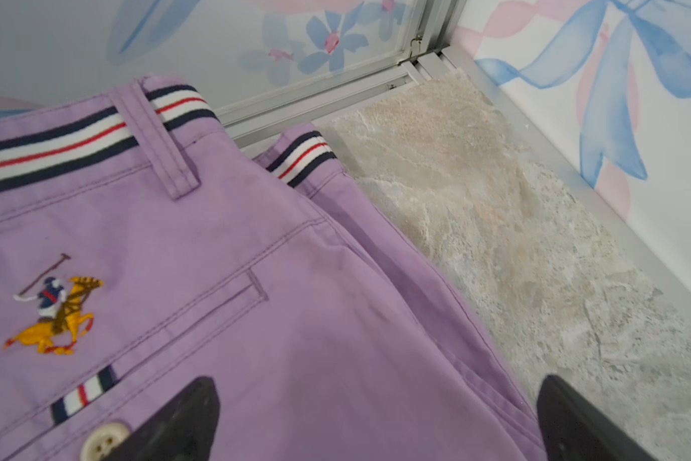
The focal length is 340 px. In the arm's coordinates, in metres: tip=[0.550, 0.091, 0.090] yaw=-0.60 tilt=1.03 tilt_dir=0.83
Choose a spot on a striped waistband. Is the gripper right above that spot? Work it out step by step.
Striped waistband: pixel (32, 162)
Where the gripper would land: (351, 398)
Error right in the picture ≈ -0.136 m
Error up in the picture ≈ 0.077 m
Picture right, in the arm's axes = (cos(yaw), sin(yaw)) = (cos(-0.60), sin(-0.60)) = (0.825, -0.565)
Picture up, in the arm's axes = (-sin(yaw), cos(yaw)) = (0.565, 0.825)
Move = error right × picture right + error up × picture up = -0.136 × (0.825, -0.565) + 0.077 × (0.565, 0.825) = (-0.069, 0.140) m
New position = tip + move = (0.550, 0.091) + (-0.069, 0.140) = (0.481, 0.231) m
Length of the move = √((-0.069)² + 0.140²) = 0.156 m
Lined up (within 0.02 m)? 0.156 ≥ 0.02, so no
